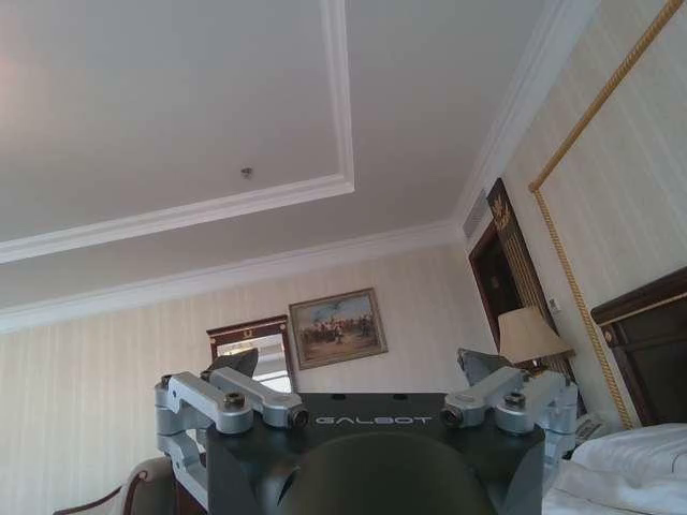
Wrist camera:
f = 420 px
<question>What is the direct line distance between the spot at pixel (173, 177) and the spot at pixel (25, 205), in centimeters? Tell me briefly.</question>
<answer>Straight-line distance, the spot at pixel (173, 177) to the spot at pixel (25, 205): 98.0 cm.</answer>
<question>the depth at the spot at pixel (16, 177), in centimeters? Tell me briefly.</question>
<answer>The camera is separated from the spot at pixel (16, 177) by 245.9 cm.</answer>
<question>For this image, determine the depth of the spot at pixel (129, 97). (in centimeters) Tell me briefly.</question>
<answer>The camera sees the spot at pixel (129, 97) at a depth of 207.8 cm.</answer>
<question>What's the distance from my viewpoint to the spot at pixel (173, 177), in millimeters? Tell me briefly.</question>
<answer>From the lens, the spot at pixel (173, 177) is about 2770 mm away.</answer>
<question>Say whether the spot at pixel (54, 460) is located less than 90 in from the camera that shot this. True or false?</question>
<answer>False</answer>
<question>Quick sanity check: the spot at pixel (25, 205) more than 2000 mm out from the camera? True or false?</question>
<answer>True</answer>
